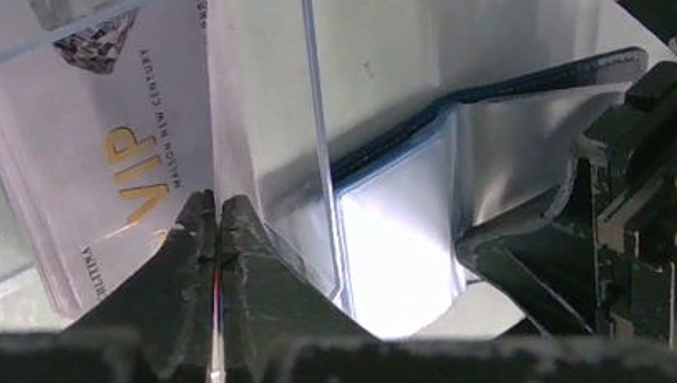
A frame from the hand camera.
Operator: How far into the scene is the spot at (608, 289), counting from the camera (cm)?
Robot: The spot at (608, 289) appears at a camera distance of 22.9 cm.
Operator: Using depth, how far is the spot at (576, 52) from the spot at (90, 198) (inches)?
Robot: The spot at (90, 198) lies at a distance from the spot at (576, 52) of about 8.9 in.
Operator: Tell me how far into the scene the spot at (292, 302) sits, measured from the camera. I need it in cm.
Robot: The range from the camera to the spot at (292, 302) is 9.1 cm.
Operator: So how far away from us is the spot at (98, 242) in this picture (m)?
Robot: From the lens, the spot at (98, 242) is about 0.164 m away.
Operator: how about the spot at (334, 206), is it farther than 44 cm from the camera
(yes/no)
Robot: no
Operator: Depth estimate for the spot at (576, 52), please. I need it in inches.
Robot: The estimated depth of the spot at (576, 52) from the camera is 12.3 in.
